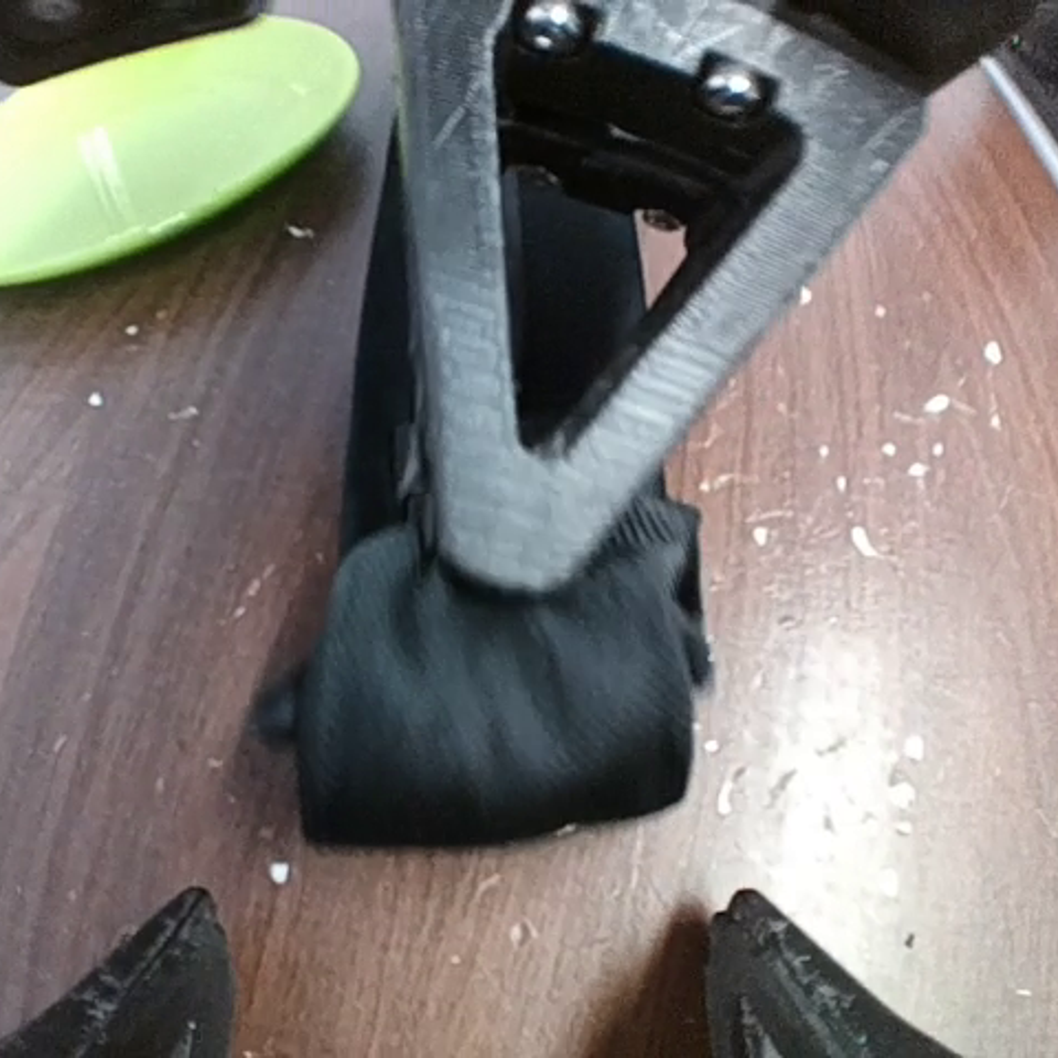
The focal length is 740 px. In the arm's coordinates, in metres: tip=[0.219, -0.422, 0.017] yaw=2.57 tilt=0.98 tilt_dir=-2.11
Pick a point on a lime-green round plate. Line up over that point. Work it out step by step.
Lime-green round plate: at (135, 144)
Spot straight below the gripper: (471, 937)
Gap right in the image ≈ -0.110 m
Gap up in the image ≈ 0.216 m
Image right, in the arm's axes = (cos(yaw), sin(yaw)) = (cos(2.57), sin(2.57)) = (-0.841, 0.541)
Image up, in the arm's axes = (-sin(yaw), cos(yaw)) = (-0.541, -0.841)
Move = gap right * image right + gap up * image up = -0.110 * (-0.841, 0.541) + 0.216 * (-0.541, -0.841) = (-0.024, -0.241) m
Goal = tip + move = (0.219, -0.422) + (-0.024, -0.241) = (0.195, -0.663) m
Distance to move = sqrt((-0.024)^2 + (-0.241)^2) = 0.242 m
Lined up before the move (within 0.02 m)? 0.242 >= 0.02, so no
